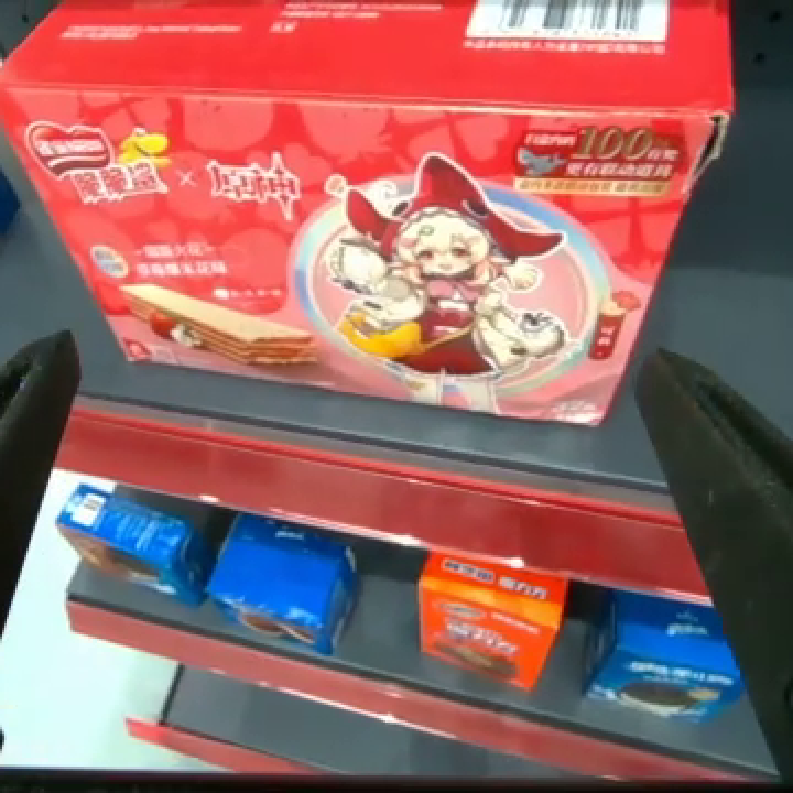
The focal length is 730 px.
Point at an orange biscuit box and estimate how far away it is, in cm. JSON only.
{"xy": [487, 604], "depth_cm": 52.3}
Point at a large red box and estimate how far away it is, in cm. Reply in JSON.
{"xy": [366, 186], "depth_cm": 22.7}
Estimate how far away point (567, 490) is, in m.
0.294
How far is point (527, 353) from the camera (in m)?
0.273
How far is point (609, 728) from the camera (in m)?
0.628
